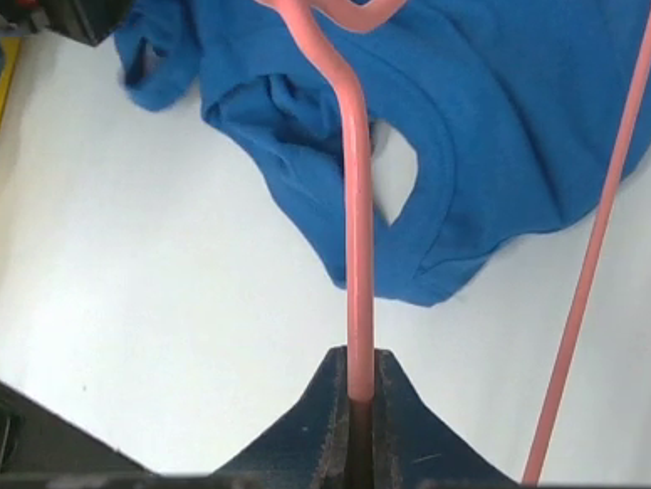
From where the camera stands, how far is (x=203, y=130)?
41.7 centimetres

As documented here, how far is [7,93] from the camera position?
0.522m

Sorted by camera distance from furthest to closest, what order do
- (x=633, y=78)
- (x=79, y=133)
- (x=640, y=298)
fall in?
1. (x=79, y=133)
2. (x=640, y=298)
3. (x=633, y=78)

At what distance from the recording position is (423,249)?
0.303 metres

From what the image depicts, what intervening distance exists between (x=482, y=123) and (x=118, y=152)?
0.267 metres

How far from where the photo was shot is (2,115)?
0.526m

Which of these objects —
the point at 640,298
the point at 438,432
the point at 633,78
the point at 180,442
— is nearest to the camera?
the point at 438,432

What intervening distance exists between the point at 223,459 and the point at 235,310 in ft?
0.293

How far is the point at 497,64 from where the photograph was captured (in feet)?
0.954

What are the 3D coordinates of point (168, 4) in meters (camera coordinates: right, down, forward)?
(-0.090, -0.137, 0.391)

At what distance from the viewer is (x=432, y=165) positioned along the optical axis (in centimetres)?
30.5

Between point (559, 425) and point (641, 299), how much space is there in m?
0.068

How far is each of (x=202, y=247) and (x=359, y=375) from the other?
30.7cm

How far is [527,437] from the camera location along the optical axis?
0.296 meters

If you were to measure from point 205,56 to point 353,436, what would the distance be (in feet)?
1.078

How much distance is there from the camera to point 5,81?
51.5cm

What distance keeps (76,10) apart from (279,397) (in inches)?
8.55

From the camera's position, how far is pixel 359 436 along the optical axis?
0.306 ft

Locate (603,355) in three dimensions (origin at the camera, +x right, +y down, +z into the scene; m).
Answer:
(0.124, 0.049, 0.283)

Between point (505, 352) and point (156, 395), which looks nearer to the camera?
point (505, 352)

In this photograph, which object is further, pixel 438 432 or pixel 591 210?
pixel 591 210

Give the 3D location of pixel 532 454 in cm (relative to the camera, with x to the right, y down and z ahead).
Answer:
(9.6, 9.7, 29.2)

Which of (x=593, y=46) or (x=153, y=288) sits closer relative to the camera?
(x=593, y=46)
